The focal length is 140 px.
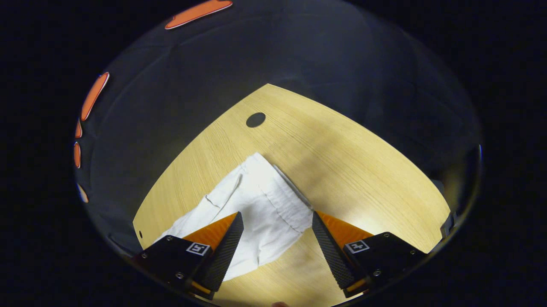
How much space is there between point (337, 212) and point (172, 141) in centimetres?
47.8

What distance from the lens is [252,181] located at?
0.802 ft

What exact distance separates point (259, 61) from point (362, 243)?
50.8 cm

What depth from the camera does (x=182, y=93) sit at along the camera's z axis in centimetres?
27.5

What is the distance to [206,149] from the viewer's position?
0.347 meters

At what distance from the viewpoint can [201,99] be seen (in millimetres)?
328

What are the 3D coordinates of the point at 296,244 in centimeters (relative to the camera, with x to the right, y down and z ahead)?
(3.4, 15.7, 17.1)

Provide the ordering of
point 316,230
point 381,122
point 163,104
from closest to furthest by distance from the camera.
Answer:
1. point 316,230
2. point 163,104
3. point 381,122

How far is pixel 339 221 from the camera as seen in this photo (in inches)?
4.37

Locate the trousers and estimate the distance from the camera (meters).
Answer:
[260, 204], 0.220 meters

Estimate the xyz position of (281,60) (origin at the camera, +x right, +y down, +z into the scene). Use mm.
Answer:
(26, -375, 358)

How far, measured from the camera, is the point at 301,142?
10.73 inches

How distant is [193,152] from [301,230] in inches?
14.52

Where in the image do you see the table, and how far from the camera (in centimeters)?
[363,170], 20.6 centimeters

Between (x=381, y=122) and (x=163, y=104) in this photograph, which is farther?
(x=381, y=122)

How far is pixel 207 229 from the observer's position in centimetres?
10.2

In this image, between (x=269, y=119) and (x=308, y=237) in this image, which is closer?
(x=308, y=237)

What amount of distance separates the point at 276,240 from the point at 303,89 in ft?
1.780

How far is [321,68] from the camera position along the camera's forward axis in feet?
1.237
